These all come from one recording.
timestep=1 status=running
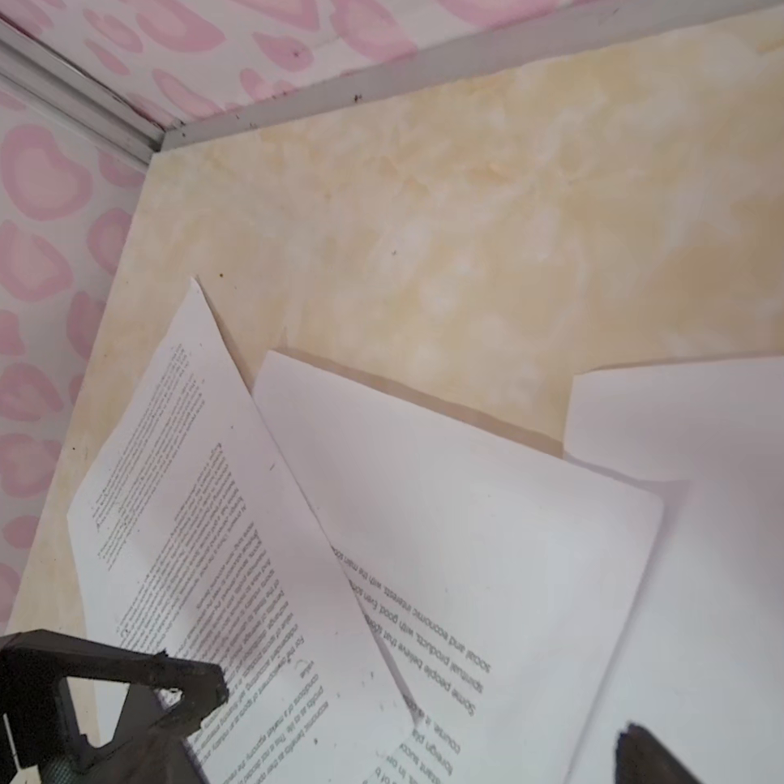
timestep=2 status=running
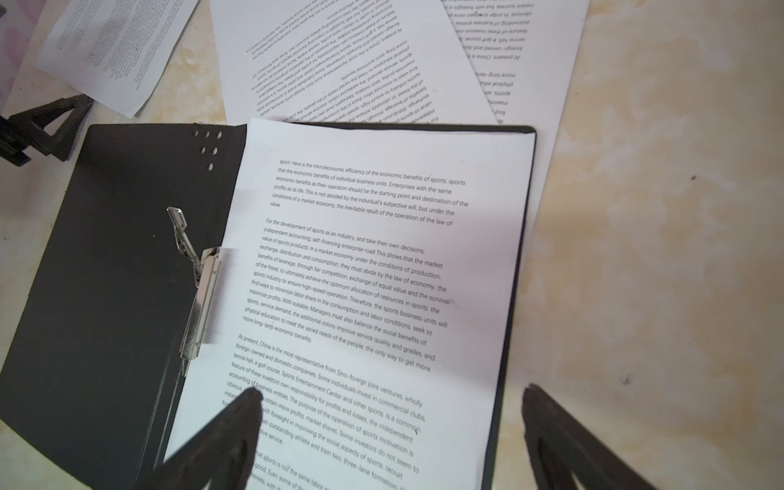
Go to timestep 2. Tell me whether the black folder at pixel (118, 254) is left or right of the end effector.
From what I can see, left.
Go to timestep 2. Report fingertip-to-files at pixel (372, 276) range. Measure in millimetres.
That's about 94mm.
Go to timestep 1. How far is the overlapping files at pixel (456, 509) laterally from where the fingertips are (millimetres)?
About 25mm to the right, I think.
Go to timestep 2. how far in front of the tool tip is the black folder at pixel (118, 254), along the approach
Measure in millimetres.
Something like 178mm.
